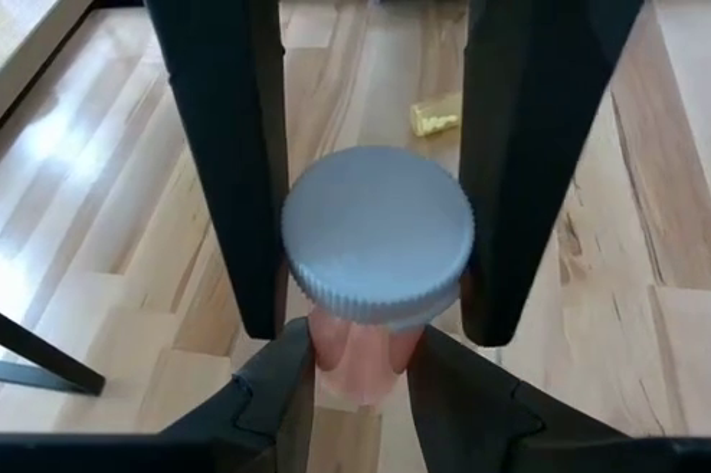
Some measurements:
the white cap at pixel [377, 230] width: 2.7 cm.
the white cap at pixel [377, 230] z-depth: 6.6 cm.
